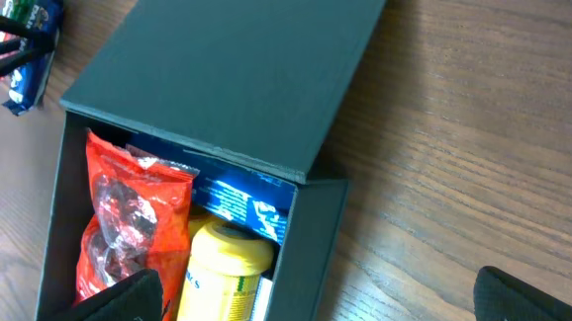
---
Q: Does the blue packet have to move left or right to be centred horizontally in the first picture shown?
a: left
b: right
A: b: right
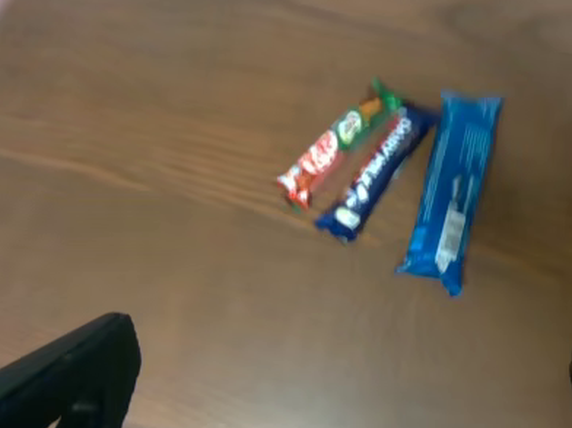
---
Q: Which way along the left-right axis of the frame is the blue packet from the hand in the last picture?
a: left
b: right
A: b: right
